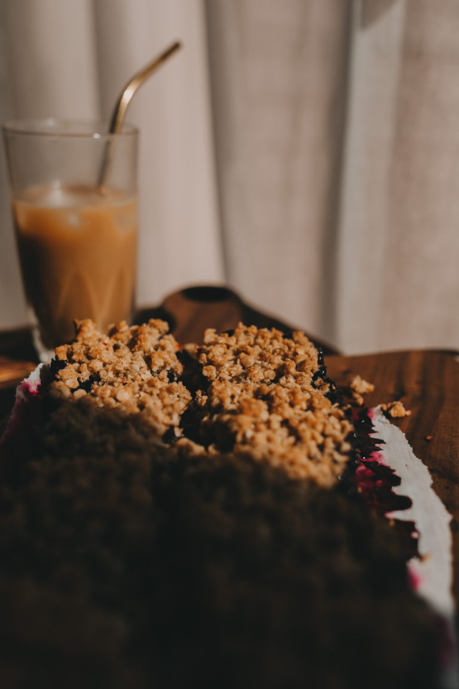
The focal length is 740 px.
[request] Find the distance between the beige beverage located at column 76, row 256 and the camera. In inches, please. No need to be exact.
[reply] 17 in
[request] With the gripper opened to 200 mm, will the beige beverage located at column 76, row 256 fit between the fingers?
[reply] Yep
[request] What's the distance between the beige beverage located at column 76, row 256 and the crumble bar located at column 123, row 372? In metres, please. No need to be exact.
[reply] 0.14 m
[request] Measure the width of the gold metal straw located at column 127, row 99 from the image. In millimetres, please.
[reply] 7 mm
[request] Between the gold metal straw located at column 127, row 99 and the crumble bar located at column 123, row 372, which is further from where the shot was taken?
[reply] The gold metal straw
